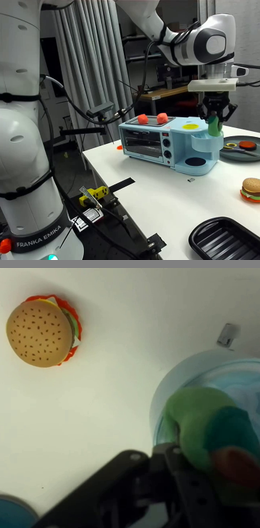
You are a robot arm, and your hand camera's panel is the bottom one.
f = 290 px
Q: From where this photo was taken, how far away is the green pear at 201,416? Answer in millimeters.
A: The depth is 138 mm.
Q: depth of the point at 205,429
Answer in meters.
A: About 0.129 m from the camera.
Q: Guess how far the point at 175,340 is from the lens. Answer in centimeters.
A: Approximately 35.8 cm.
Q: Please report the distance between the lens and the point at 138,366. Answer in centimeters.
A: Maybe 36.8 cm.
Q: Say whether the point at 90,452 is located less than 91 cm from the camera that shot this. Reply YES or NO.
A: YES
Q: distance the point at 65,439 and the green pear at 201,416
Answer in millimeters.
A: Estimated: 288 mm.
